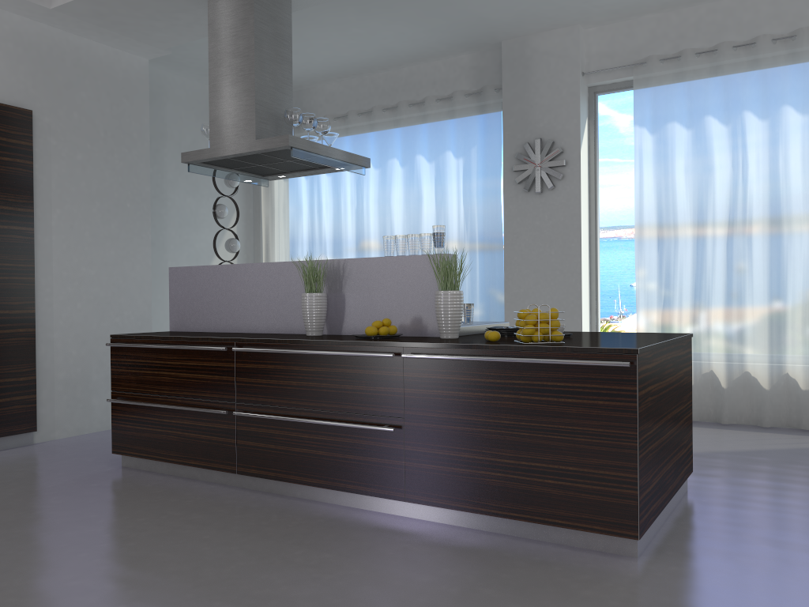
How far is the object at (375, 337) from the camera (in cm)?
372.7
